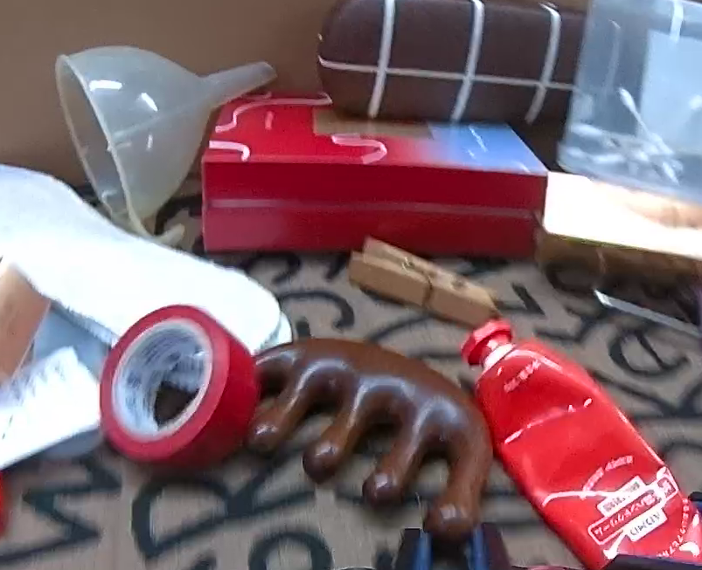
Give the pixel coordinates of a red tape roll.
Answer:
[179,396]

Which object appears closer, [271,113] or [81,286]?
[81,286]

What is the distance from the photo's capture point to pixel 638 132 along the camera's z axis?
25.6 centimetres

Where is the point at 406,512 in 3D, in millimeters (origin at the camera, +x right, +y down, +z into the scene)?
(15, 63, 174)

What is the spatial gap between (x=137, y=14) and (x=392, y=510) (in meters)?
0.263

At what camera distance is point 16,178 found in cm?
30.6

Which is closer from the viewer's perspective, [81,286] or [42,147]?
[81,286]

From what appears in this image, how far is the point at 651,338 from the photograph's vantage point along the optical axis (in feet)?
0.821

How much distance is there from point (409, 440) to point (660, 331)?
139 mm

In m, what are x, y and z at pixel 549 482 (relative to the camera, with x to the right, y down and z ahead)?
(0.056, 0.056, 0.174)

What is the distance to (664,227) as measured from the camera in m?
0.248

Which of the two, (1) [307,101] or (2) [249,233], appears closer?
(2) [249,233]

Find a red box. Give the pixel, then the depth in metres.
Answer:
(371,186), 0.260 metres

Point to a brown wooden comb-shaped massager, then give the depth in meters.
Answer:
(392, 374), 0.197 meters

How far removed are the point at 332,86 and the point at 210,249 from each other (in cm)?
9.1

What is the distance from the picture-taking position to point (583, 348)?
24.1 centimetres

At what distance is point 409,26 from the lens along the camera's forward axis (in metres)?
0.272

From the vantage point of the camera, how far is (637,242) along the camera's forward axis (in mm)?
247

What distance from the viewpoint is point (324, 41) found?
27.9cm

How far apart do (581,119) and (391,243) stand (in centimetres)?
9.9
